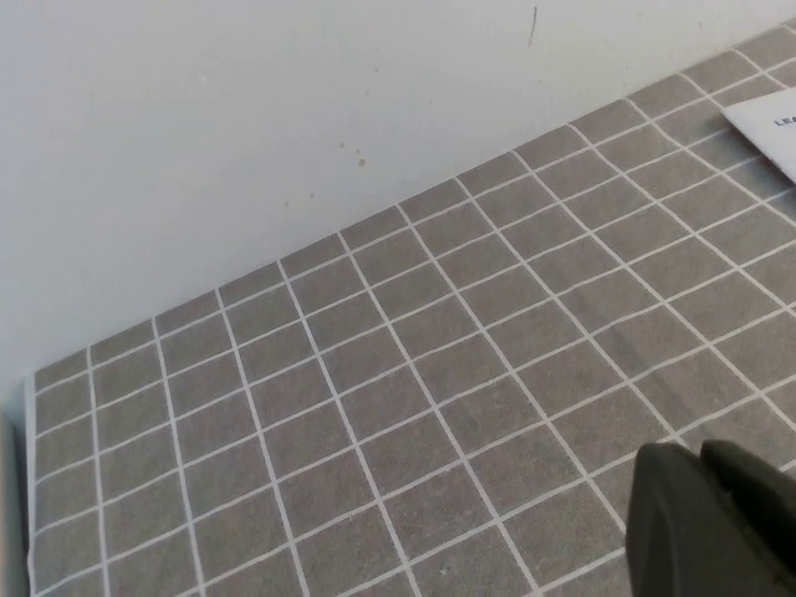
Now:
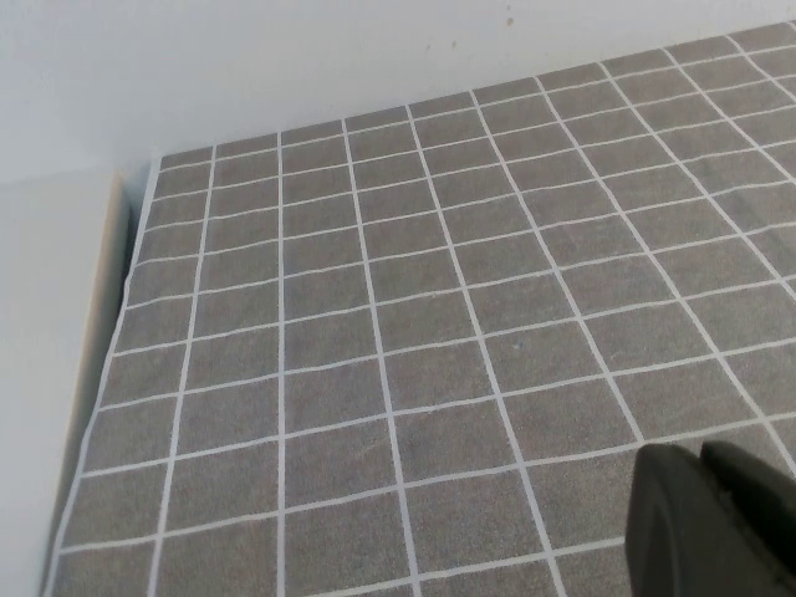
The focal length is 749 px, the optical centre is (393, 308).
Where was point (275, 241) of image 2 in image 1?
[175, 471]
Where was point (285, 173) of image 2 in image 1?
[169, 373]
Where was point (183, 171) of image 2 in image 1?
[60, 389]
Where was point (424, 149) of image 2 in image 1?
[307, 317]
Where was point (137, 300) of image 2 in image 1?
[43, 583]
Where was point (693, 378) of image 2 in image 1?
[617, 580]
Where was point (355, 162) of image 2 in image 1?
[239, 345]
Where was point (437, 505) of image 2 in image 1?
out of view
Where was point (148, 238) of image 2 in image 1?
[39, 491]
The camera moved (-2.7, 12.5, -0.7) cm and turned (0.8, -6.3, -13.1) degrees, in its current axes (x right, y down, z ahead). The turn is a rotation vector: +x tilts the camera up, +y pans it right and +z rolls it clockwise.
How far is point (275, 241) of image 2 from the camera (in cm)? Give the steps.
Match in image 1: (175, 471)
Lens distortion: small
With the camera's turn undone = (175, 471) rotated by (-0.8, 6.3, 13.1) degrees = (229, 434)
Parallax in y = 434 - 241 = 193 px
Pixels from centre = 434 - 308 = 126 px
Depth = (focal length * move down - pixels from centre * move ahead) / parallax = (749 * 12.5 - 126 * (-0.7)) / 193 = (9362.5 - (-88.2)) / 193 = 9450.7 / 193 = 49.0 cm
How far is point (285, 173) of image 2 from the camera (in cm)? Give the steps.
Match in image 1: (169, 373)
Lens distortion: small
With the camera's turn undone = (169, 373) rotated by (-0.8, 6.3, 13.1) degrees = (246, 340)
Parallax in y = 340 - 173 = 167 px
Pixels from centre = 340 - 308 = 32 px
Depth = (focal length * move down - pixels from centre * move ahead) / parallax = (749 * 12.5 - 32 * (-0.7)) / 167 = (9362.5 - (-22.4)) / 167 = 9384.9 / 167 = 56.2 cm
